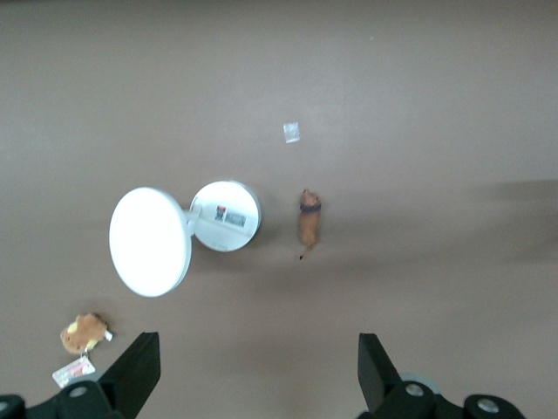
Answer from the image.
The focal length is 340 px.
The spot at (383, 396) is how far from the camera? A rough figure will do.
The spot at (383, 396) sits about 11 cm away.

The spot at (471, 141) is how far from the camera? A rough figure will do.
The spot at (471, 141) sits about 55 cm away.

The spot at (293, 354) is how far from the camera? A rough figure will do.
The spot at (293, 354) sits about 63 cm away.

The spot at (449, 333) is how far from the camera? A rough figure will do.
The spot at (449, 333) sits about 60 cm away.

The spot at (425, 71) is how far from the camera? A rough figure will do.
The spot at (425, 71) sits about 54 cm away.

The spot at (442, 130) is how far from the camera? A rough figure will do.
The spot at (442, 130) sits about 55 cm away.

